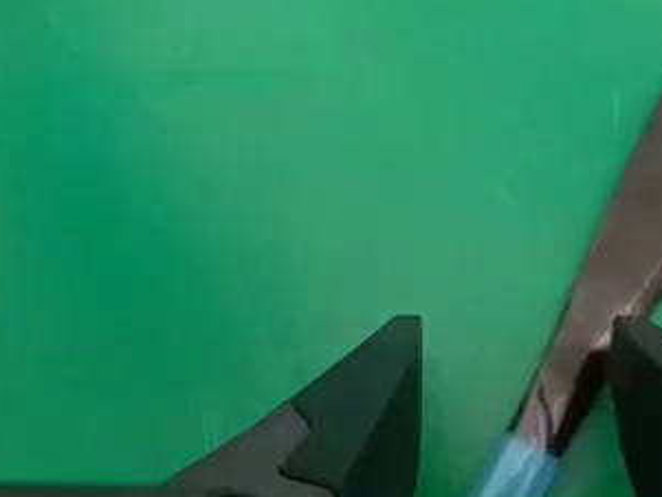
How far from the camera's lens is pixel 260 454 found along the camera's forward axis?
0.212 ft

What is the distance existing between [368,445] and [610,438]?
0.177 feet

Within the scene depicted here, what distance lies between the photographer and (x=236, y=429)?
11.6cm

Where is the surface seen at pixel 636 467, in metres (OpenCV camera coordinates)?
(0.041, 0.029, 0.090)

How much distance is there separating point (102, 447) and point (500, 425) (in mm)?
63

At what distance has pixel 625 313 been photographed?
0.103 m

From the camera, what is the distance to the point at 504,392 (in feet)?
0.343

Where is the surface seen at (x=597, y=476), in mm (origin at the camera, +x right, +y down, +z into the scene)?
(39, 34, 102)

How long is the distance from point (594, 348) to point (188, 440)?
0.212 feet

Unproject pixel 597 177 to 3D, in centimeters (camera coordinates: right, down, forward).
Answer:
(4.4, -1.2, 11.1)

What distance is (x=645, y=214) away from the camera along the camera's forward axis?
10.8cm

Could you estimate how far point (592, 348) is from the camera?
0.338 feet

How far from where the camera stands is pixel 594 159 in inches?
4.42

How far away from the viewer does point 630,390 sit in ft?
0.298

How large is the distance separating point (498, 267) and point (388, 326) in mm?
24

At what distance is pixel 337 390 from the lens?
0.077 m
